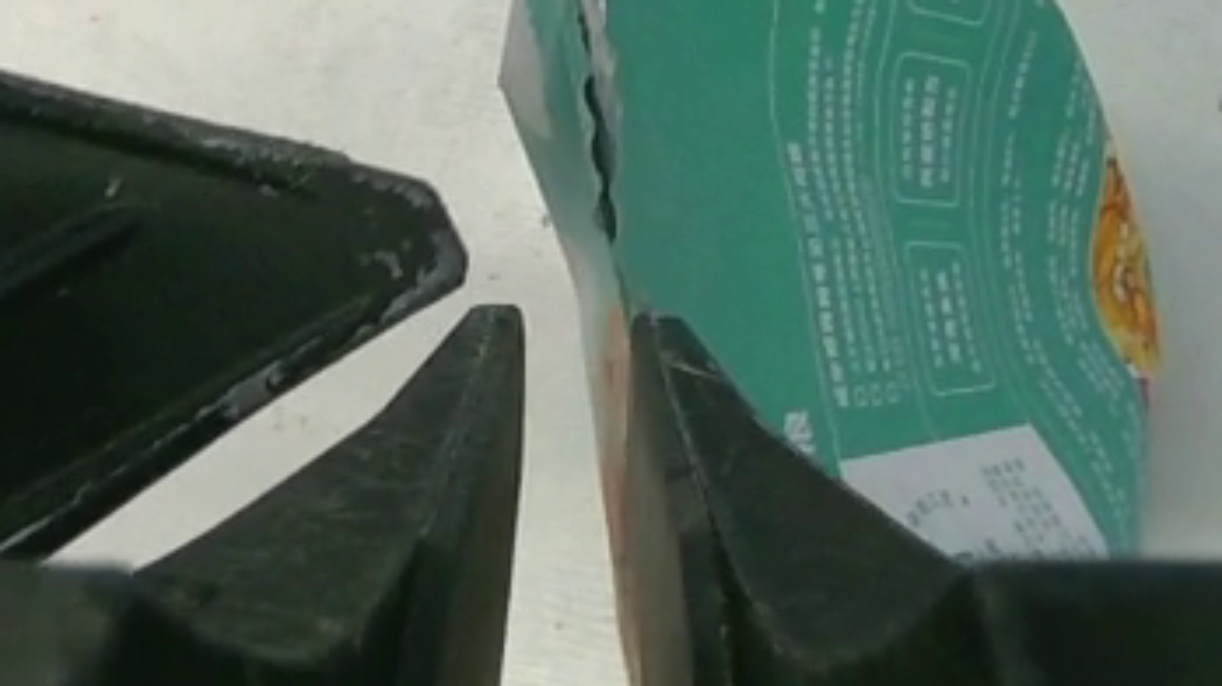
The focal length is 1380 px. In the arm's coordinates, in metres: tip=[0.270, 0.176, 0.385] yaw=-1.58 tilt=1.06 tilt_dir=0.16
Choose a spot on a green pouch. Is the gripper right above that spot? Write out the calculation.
Green pouch: at (807, 117)
Spot straight below the gripper: (886, 384)
Error right in the picture ≈ 0.017 m (measured parallel to the ground, though from here the point appears left of the landing spot)
Error up in the picture ≈ 0.035 m
Picture right, in the arm's axes = (cos(yaw), sin(yaw)) = (cos(-1.58), sin(-1.58)) = (-0.009, -1.000)
Picture up, in the arm's axes = (-sin(yaw), cos(yaw)) = (1.000, -0.009)
Move = error right × picture right + error up × picture up = 0.017 × (-0.009, -1.000) + 0.035 × (1.000, -0.009) = (0.035, -0.017) m
New position = tip + move = (0.270, 0.176) + (0.035, -0.017) = (0.305, 0.159) m
Length of the move = √(0.035² + (-0.017)²) = 0.039 m
Lined up (within 0.02 m)? 0.039 ≥ 0.02, so no
